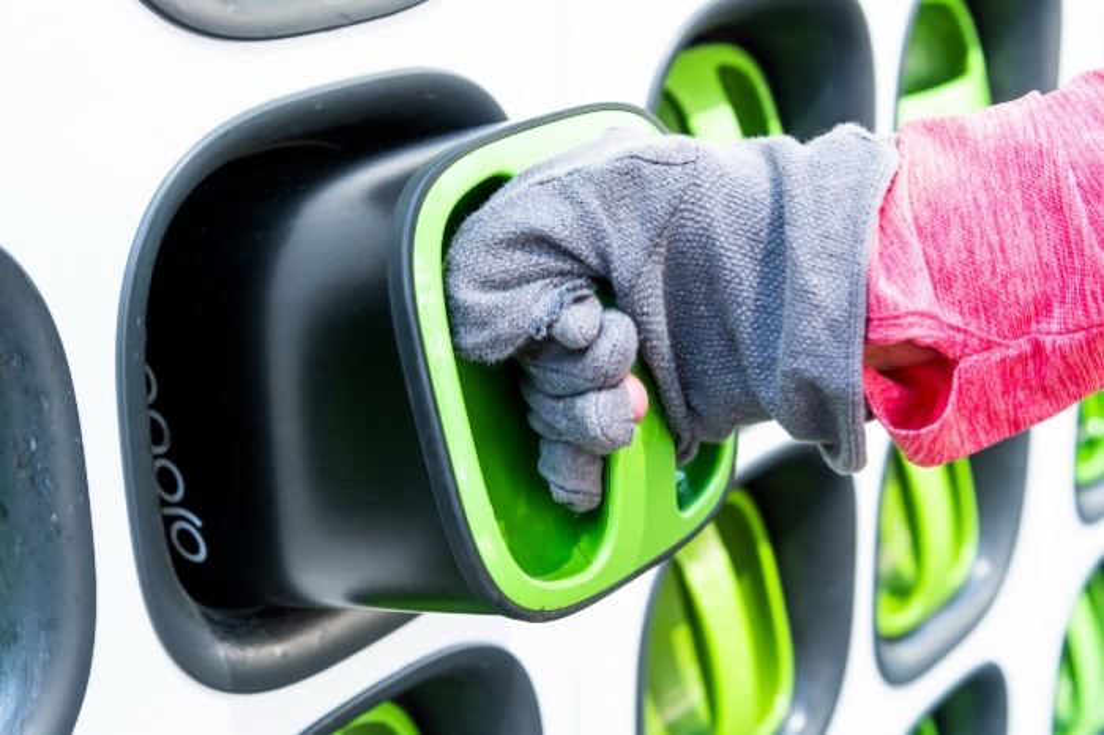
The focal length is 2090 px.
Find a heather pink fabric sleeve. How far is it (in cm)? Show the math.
Location: (992, 272)
Edge pixels: (945, 461), (1036, 95)
Span in the image = √((1036 − 945)² + (461 − 95)²) = 377 px
Real span ≈ 14.1 cm
Distance from the camera = focal length × real span / span in the image = 2090 × 14.1 / 377 = 78.2 cm
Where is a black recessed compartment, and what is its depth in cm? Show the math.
Location: (256, 369)
Edge pixels: (227, 686), (322, 90)
Span in the image = √((322 − 227)² + (686 − 90)²) = 604 px
Real span ≈ 23.4 cm
Distance from the camera = focal length × real span / span in the image = 2090 × 23.4 / 604 = 81.0 cm
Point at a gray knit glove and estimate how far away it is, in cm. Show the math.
Location: (677, 289)
Edge pixels: (453, 324), (866, 264)
Span in the image = √((866 − 453)² + (324 − 264)²) = 417 px
Real span ≈ 15.4 cm
Distance from the camera = focal length × real span / span in the image = 2090 × 15.4 / 417 = 77.2 cm
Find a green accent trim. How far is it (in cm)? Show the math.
Location: (503, 431)
Edge pixels: (470, 152), (593, 592)
Span in the image = √((593 − 470)² + (592 − 152)²) = 457 px
Real span ≈ 17.4 cm
Distance from the camera = focal length × real span / span in the image = 2090 × 17.4 / 457 = 79.6 cm
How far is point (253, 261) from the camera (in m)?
0.795
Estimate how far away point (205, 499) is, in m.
0.825
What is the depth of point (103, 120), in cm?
74.4
